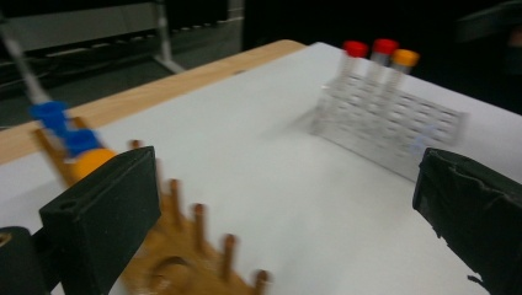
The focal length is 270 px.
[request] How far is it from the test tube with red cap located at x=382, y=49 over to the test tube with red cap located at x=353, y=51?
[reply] 0.048 m.
